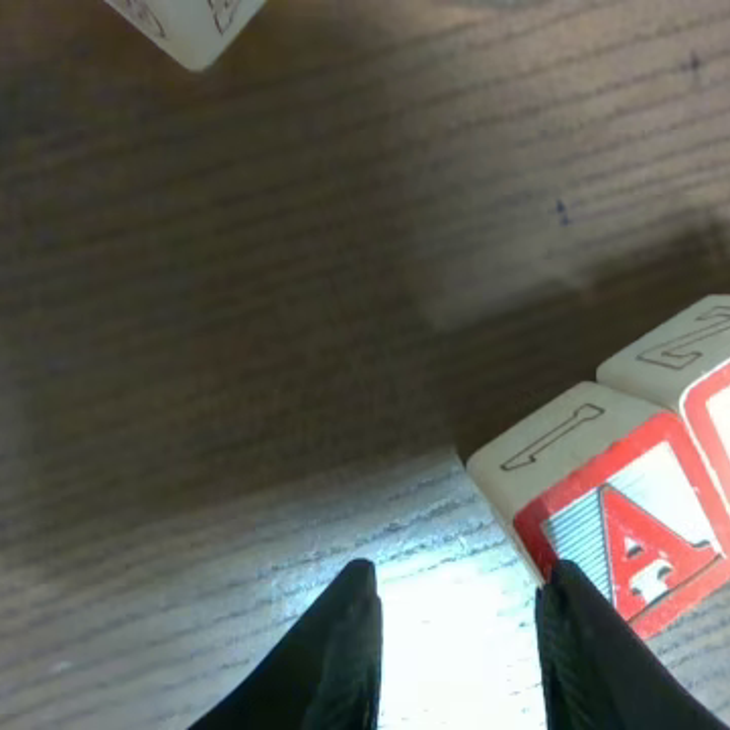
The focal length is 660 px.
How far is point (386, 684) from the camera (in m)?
0.12
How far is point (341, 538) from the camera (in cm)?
11.8
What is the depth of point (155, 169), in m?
0.10
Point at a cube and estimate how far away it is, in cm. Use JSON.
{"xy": [593, 479], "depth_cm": 9.5}
